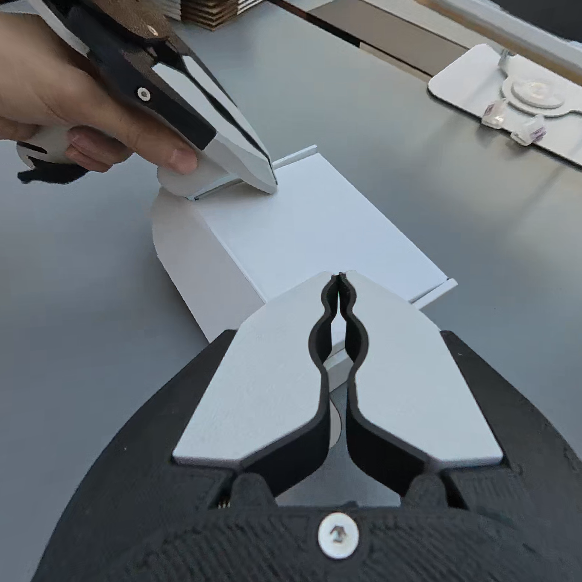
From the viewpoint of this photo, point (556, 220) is 28.7 centimetres away.
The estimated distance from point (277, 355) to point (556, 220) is 32.9 centimetres.
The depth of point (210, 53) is 45.4 centimetres.
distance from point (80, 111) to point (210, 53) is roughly 33.2 centimetres
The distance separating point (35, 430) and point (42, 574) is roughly 21.7 centimetres.
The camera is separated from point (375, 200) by 31.3 centimetres.
